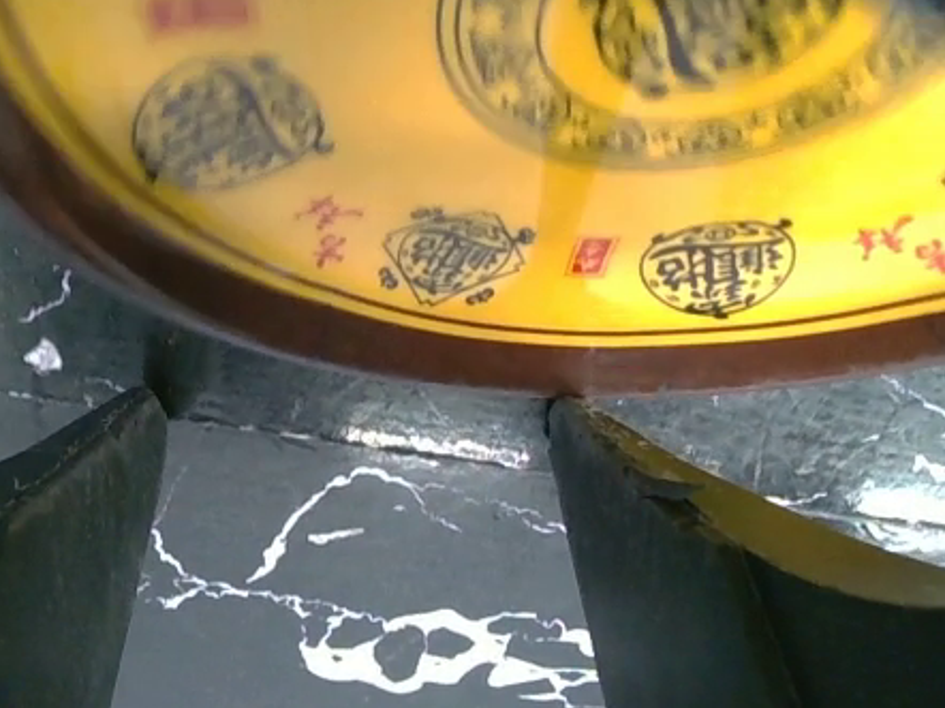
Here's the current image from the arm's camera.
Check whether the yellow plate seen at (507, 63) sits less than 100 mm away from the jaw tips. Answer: yes
